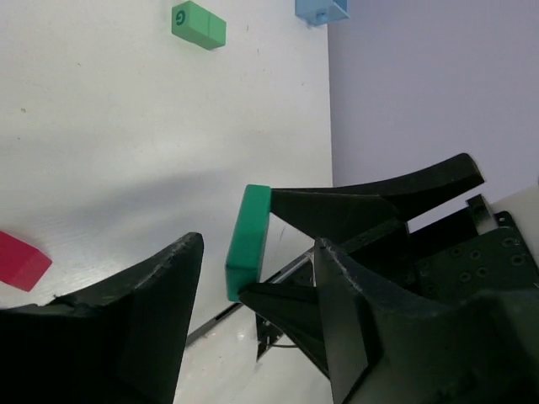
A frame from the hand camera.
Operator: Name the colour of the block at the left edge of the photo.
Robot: Pinkish red
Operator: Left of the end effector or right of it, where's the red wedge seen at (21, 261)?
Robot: Left.
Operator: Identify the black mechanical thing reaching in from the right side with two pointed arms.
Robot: It is a robotic gripper.
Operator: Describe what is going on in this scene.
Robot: Black robotic gripper parts reach over a pale surface, and a green block sits between the dark jaws near the middle. Another green block and a light blue object are near the top, and a pinkish-red block is at the left edge.
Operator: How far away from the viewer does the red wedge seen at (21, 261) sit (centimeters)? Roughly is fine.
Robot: 24 centimetres.
